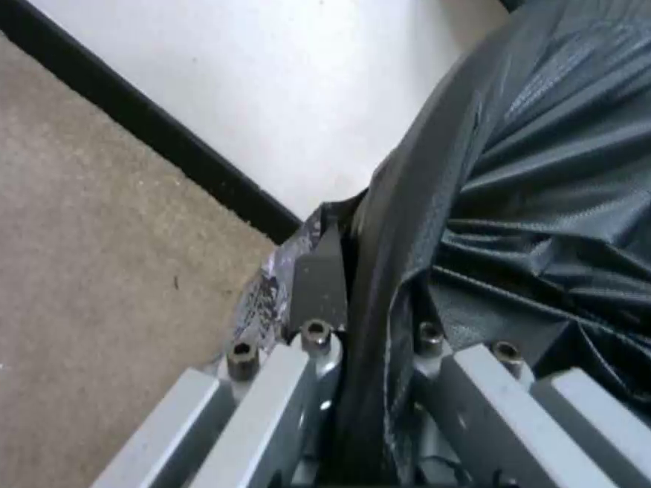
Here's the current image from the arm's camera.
Estimate the real-world distance between the point at x=434, y=41 and the point at x=112, y=229. Answer in centimeters.
Answer: 42.6
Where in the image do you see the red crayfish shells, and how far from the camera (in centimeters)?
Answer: not in the image
